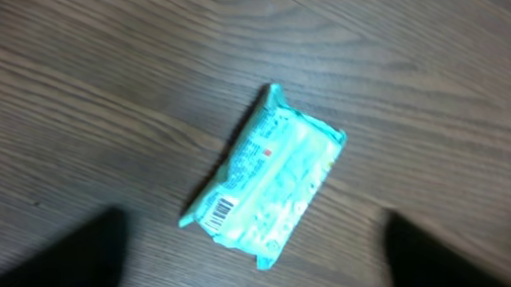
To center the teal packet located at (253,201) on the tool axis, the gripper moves 0.001 metres to the right and 0.100 metres down.
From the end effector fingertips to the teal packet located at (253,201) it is 0.154 metres.
